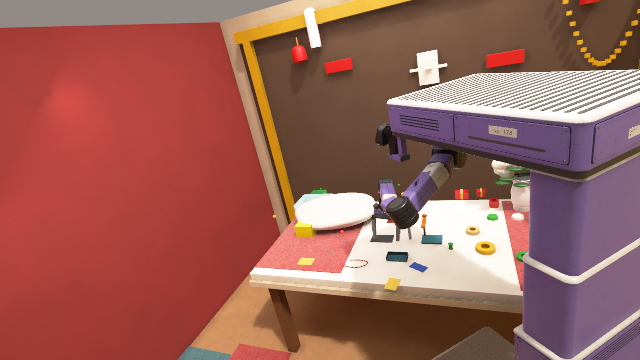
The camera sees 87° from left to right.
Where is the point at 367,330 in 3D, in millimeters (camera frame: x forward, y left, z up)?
(2443, -345, -1092)

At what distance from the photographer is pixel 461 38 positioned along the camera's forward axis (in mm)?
2492

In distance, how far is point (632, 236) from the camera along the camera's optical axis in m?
0.955

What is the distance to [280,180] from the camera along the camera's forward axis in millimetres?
3558

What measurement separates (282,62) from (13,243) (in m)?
2.289

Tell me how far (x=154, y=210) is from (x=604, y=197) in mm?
2476

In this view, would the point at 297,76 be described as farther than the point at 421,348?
Yes

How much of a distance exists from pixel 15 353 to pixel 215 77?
7.705 feet

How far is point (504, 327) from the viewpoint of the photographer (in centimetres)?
223.3

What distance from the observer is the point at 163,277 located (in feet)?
8.086

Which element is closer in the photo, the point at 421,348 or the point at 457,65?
the point at 421,348

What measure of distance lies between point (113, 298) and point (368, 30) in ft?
8.644

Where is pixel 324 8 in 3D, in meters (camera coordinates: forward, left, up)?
(2.697, -0.036, 1.373)

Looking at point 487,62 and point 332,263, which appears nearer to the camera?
point 332,263

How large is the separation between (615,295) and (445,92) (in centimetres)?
82.5

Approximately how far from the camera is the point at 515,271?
1685mm

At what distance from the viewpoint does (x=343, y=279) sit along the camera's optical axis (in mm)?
1902

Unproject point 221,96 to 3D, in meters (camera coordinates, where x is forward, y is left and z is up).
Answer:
(3.141, 0.918, 0.779)

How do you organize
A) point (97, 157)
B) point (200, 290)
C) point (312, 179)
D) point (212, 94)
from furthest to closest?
point (312, 179) → point (212, 94) → point (200, 290) → point (97, 157)

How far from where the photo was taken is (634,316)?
1.070 metres

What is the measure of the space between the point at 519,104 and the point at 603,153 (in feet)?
0.743

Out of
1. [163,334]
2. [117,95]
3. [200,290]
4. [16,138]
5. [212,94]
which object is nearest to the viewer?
[16,138]

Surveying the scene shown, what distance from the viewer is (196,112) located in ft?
9.320
